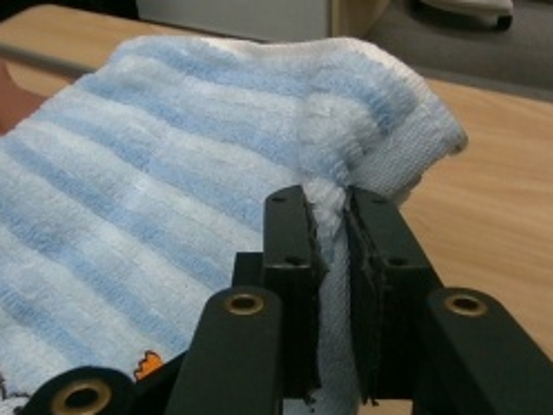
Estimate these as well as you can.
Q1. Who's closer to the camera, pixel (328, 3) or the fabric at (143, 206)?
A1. I'd say the fabric at (143, 206).

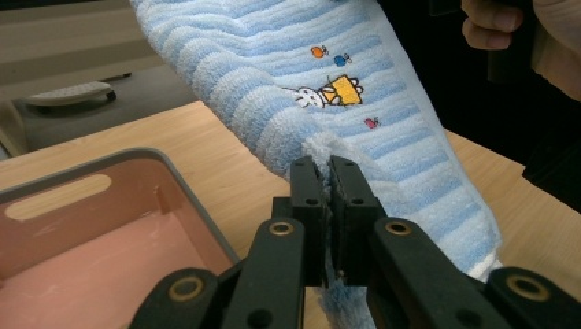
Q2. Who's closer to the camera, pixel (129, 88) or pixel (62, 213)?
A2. I'd say pixel (62, 213).

